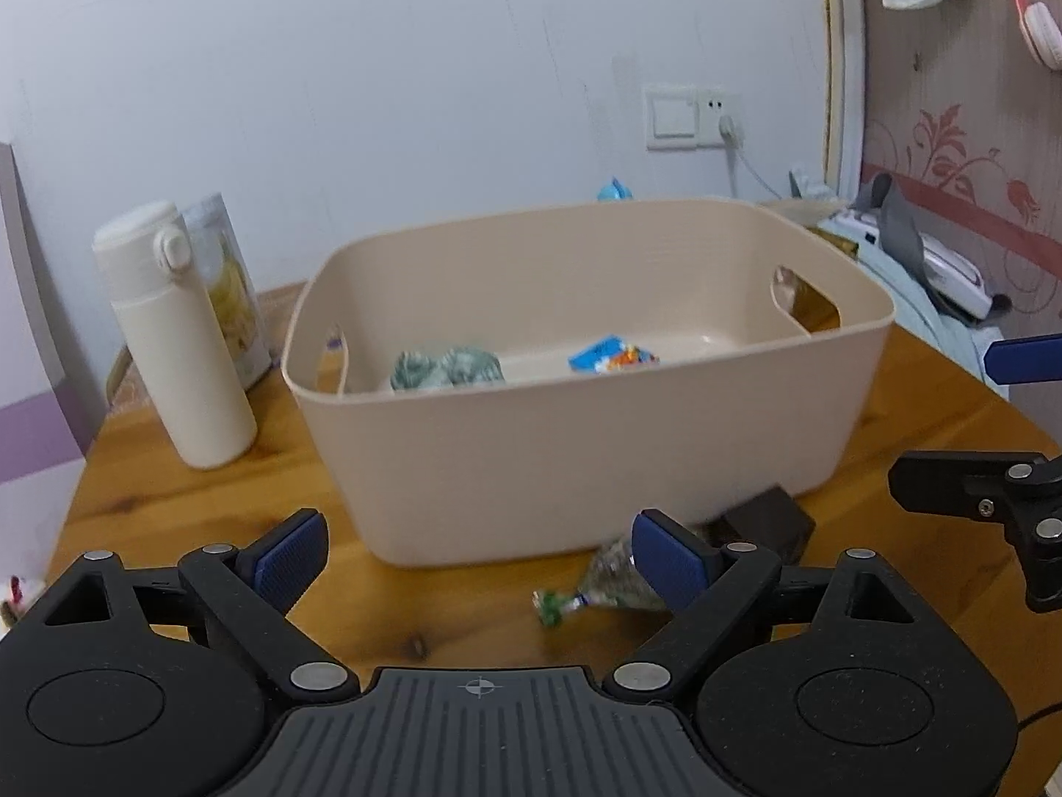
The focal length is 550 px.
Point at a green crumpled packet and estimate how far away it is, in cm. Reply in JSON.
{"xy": [447, 368], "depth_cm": 36.0}
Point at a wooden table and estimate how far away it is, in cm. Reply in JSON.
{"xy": [190, 515], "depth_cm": 31.2}
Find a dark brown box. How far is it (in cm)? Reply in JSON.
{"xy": [770, 518], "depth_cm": 22.4}
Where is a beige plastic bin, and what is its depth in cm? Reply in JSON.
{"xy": [557, 463], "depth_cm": 21.0}
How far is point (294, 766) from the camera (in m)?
0.044
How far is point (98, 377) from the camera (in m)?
0.579
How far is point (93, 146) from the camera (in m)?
0.450
